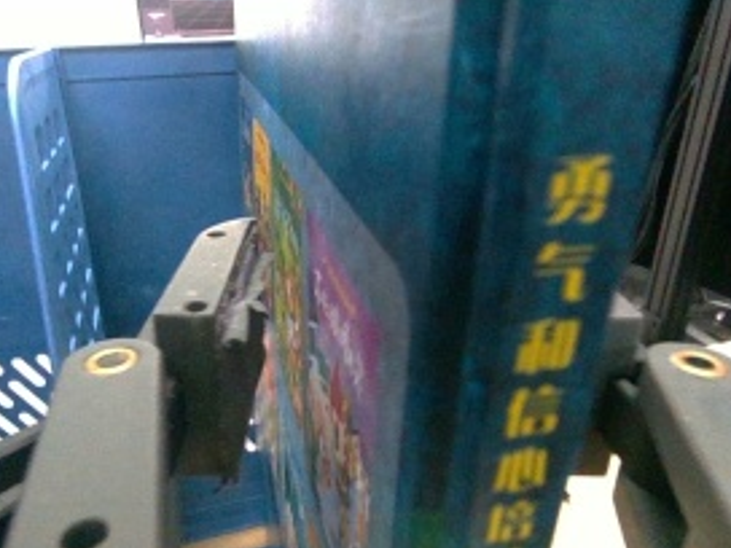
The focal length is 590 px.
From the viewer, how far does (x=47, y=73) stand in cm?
20.1

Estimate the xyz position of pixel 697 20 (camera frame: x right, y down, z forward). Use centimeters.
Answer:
(73.3, -56.2, 132.3)

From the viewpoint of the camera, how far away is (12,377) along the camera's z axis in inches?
10.61

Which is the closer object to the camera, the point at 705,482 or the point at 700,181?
the point at 705,482

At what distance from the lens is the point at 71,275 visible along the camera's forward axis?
20.4 centimetres

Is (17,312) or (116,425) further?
(17,312)

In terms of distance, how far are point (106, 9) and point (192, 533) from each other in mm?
1414

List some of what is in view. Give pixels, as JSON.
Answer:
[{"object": "book", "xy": [466, 288]}]

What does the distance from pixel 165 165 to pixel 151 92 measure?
3.1 cm

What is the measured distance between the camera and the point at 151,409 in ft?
0.214

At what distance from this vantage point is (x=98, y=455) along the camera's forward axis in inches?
2.28

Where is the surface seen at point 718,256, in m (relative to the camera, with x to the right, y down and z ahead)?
(0.874, -0.043, 1.484)

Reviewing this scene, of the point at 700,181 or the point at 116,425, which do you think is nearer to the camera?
the point at 116,425

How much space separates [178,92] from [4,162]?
76 millimetres

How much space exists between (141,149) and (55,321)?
9.9 cm

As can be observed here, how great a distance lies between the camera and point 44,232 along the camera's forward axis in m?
0.171

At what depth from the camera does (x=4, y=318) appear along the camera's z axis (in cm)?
25.6

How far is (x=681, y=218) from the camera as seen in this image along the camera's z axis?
142.9 cm
